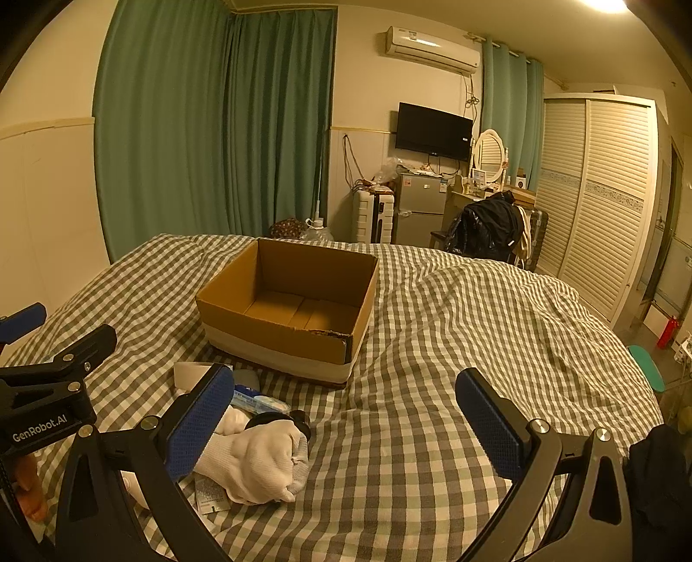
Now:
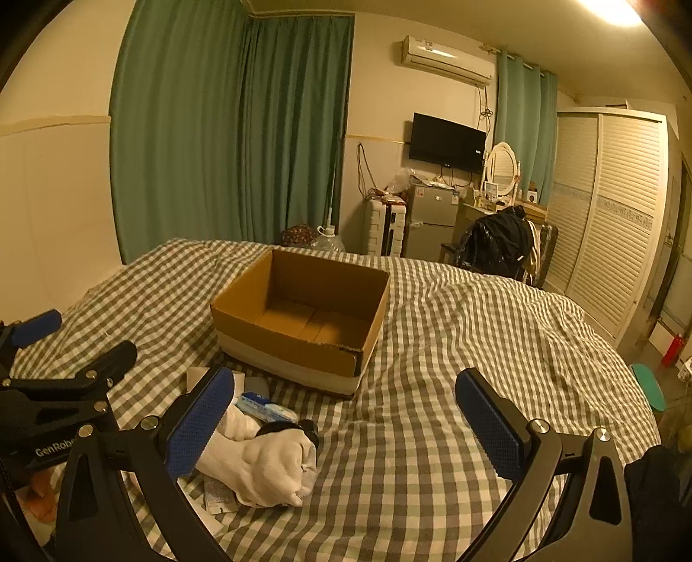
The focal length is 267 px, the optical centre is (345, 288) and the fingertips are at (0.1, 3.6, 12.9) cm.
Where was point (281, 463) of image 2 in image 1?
[270, 457]
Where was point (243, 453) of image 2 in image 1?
[231, 448]
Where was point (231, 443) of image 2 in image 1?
[220, 438]
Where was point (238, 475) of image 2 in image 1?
[227, 471]
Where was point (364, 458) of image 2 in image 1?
[359, 447]
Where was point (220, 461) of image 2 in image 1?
[208, 457]
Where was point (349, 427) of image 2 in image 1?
[342, 417]
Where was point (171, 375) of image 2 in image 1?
[158, 370]
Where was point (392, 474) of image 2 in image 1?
[389, 464]
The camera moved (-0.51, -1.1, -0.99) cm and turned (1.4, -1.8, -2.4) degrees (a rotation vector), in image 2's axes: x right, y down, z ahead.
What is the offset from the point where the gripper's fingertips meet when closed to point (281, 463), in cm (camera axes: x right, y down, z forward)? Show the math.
Same point in image 1: (270, 457)
Lens distortion: too large to triangulate
Depth ≈ 16.3 cm
Right of the camera ≈ -4.8 cm
Down from the camera ≈ 13.0 cm
Offset = (right, down, depth) − fingertips = (-4.8, 13.0, 16.3) − (0.1, 3.6, 12.9) = (-4.9, 9.4, 3.4) cm
Is that point where the fingertips would close? no
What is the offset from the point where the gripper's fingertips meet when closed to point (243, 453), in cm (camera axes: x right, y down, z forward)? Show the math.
Same point in image 1: (231, 448)
Lens distortion: too large to triangulate
Depth ≈ 17.1 cm
Right of the camera ≈ -8.1 cm
Down from the camera ≈ 13.1 cm
Offset = (right, down, depth) − fingertips = (-8.1, 13.1, 17.1) − (0.1, 3.6, 12.9) = (-8.2, 9.5, 4.2) cm
Is that point where the fingertips would close? no
